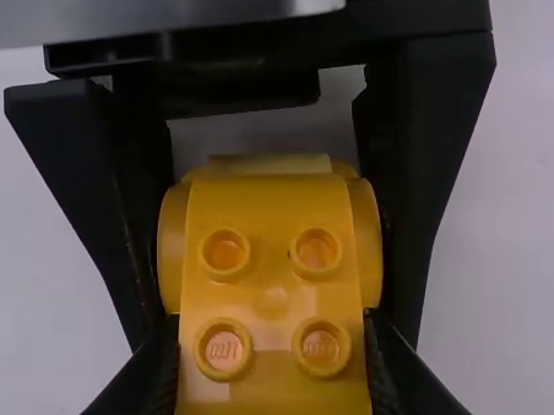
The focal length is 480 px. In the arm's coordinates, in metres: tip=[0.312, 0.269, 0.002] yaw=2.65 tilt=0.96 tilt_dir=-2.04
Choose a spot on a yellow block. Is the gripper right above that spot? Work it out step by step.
Yellow block: at (272, 273)
Spot straight below the gripper: (273, 339)
Offset right in the picture ≈ 0.001 m
Offset up in the picture ≈ 0.009 m
Picture right, in the arm's axes = (cos(yaw), sin(yaw)) = (cos(2.65), sin(2.65)) = (-0.882, 0.472)
Picture up, in the arm's axes = (-sin(yaw), cos(yaw)) = (-0.472, -0.882)
Move = offset right × picture right + offset up × picture up = 0.001 × (-0.882, 0.472) + 0.009 × (-0.472, -0.882) = (-0.005, -0.007) m
Goal = tip + move = (0.312, 0.269) + (-0.005, -0.007) = (0.307, 0.262) m
Length of the move = √((-0.005)² + (-0.007)²) = 0.009 m
Lined up (within 0.02 m)? 0.009 < 0.02, so yes
